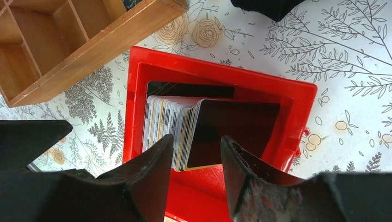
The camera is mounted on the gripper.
(1) Is the red plastic bin seen at (296, 99) nearer to the point the photo was taken from than the credit cards seen at (175, 125)? Return a boolean.
Solution: true
(2) For this image, determine the depth of the point at (374, 92). (in cm)
Solution: approx. 15.7 centimetres
(3) What distance separates the point at (119, 130) from the camera? (in cm)
Solution: approx. 26.3 centimetres
(4) Can you tell how far the point at (41, 142) is from the camera? (in cm)
Solution: approx. 18.3 centimetres
(5) Find the depth of the point at (306, 167). (in cm)
Solution: approx. 18.9 centimetres
(6) Estimate the camera's range to the point at (135, 18). (in cm)
Solution: approx. 16.8 centimetres
(7) how far away is the point at (192, 102) from the camera in this shot
(in cm)
Solution: approx. 14.9 centimetres
